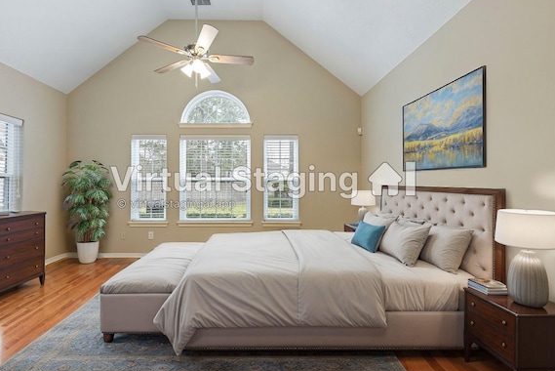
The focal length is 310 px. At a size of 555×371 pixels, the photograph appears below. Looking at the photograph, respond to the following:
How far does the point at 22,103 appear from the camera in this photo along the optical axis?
160 inches

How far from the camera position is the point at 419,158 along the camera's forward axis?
11.4ft

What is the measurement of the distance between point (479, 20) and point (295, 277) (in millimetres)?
2548

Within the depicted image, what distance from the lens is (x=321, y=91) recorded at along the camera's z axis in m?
5.24

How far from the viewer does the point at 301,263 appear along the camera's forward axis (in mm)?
2445

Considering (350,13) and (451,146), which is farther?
(350,13)

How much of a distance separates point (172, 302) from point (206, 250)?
0.74 meters

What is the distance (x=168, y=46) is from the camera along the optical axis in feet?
9.61

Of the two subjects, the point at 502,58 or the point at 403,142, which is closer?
the point at 502,58

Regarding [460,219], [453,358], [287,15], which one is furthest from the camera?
[287,15]

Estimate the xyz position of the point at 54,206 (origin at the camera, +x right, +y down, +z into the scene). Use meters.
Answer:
(-3.56, 0.33, 4.74)

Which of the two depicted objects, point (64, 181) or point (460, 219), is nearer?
point (460, 219)

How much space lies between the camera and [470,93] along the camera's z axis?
2.68 m

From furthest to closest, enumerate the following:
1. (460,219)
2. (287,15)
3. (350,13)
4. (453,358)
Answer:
1. (287,15)
2. (350,13)
3. (460,219)
4. (453,358)

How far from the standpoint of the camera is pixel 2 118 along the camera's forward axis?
3.71 m

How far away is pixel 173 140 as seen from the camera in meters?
5.12

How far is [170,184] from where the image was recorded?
512 cm

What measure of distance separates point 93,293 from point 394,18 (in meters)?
4.55

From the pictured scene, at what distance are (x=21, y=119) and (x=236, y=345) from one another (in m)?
4.21

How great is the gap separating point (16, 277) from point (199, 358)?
267cm

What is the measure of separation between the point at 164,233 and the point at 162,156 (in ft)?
4.30

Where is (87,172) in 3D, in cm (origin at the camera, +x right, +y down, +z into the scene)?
(-305, -21, 479)

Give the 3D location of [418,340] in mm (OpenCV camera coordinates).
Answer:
(1030, 1130, 2290)
